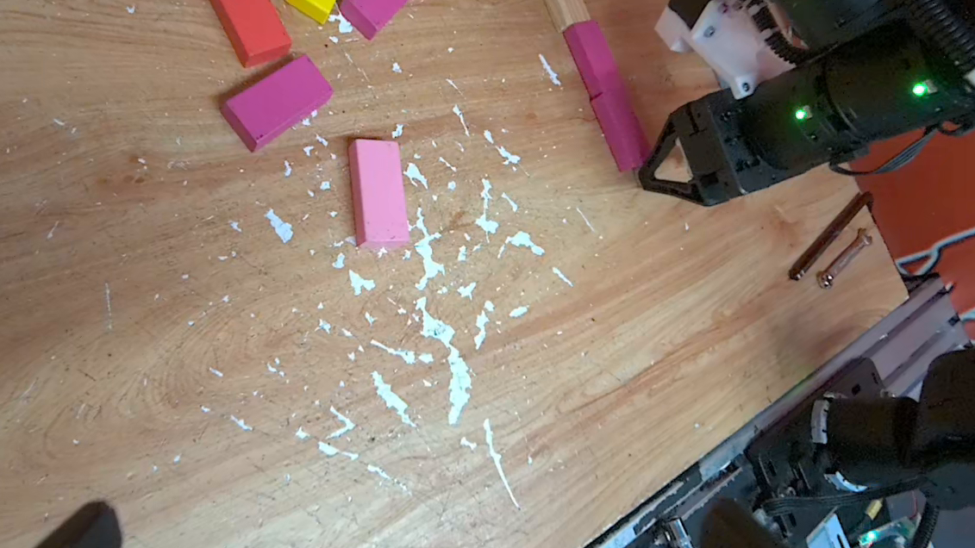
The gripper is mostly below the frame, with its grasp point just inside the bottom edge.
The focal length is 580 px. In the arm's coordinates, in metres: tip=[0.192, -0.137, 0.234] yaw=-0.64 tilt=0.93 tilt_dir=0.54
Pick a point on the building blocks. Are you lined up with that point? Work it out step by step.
Building blocks: at (278, 99)
Where the gripper would land, going straight down: (207, 470)
Error right in the image ≈ 0.017 m
Error up in the image ≈ 0.183 m
Image right, in the arm's axes = (cos(yaw), sin(yaw)) = (cos(-0.64), sin(-0.64)) = (0.802, -0.597)
Image up, in the arm's axes = (-sin(yaw), cos(yaw)) = (0.597, 0.802)
Move = error right × image right + error up × image up = 0.017 × (0.802, -0.597) + 0.183 × (0.597, 0.802) = (0.123, 0.137) m
Goal = tip + move = (0.192, -0.137) + (0.123, 0.137) = (0.315, 0.000) m
Distance to move = √(0.123² + 0.137²) = 0.184 m
Lined up (within 0.02 m)? 0.184 ≥ 0.02, so no
